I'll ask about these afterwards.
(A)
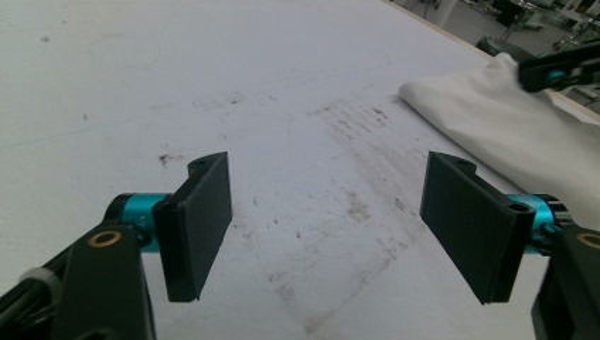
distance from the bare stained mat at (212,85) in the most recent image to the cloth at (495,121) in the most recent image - 25.6 centimetres
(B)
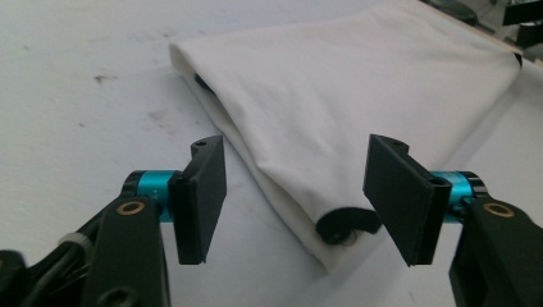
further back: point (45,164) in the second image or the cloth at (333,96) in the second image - the cloth at (333,96) in the second image
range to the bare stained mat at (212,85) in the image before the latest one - 24.1 centimetres
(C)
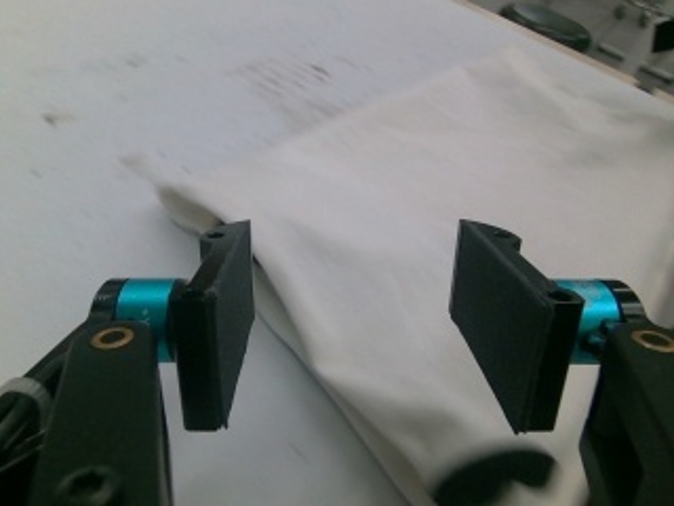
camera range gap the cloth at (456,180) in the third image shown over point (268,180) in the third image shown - 5.1 centimetres
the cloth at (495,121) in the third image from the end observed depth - 28.5 centimetres
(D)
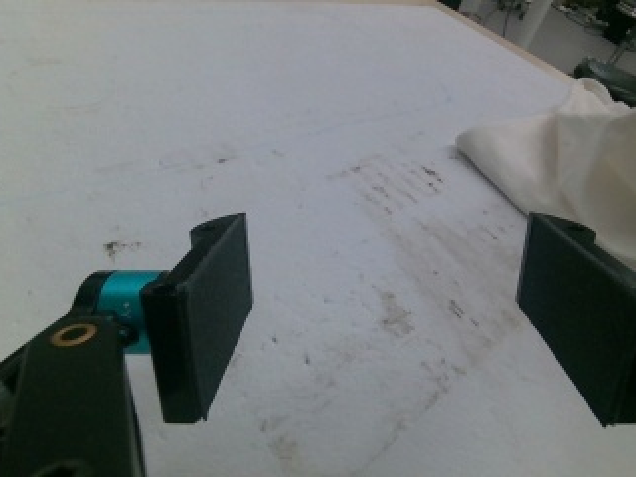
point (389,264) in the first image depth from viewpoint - 16.4 centimetres
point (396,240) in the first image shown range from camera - 17.7 centimetres
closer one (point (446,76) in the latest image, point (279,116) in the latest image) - point (279,116) in the latest image
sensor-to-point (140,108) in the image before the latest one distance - 24.7 centimetres
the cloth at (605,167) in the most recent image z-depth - 24.7 centimetres
